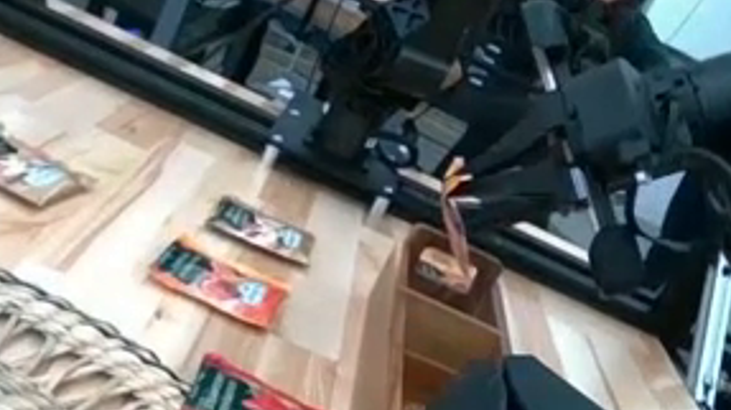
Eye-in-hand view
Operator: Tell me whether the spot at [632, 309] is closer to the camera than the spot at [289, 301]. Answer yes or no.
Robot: no
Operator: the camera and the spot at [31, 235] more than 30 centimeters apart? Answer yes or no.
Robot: yes
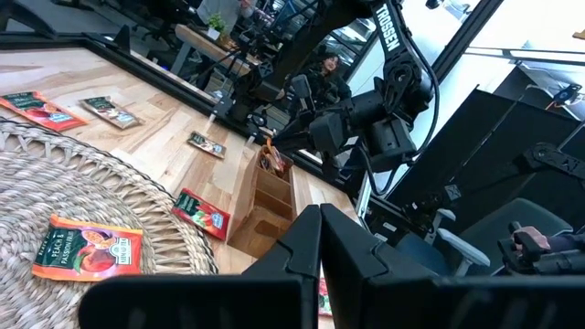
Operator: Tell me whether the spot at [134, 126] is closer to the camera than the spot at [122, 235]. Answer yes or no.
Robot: no
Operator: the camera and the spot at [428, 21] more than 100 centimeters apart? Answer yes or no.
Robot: yes
